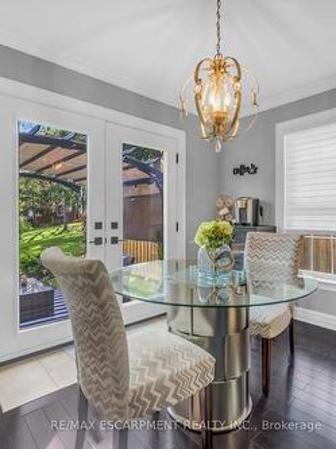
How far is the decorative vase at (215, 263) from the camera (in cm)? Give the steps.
Edges: (197, 261), (234, 261)
Real size ≈ 23.9 cm
Apparent size = 234 - 197 = 37 px
Focal length ≈ 310 px
Depth = focal length × real size / apparent size = 310 × 23.9 / 37 = 200.2 cm
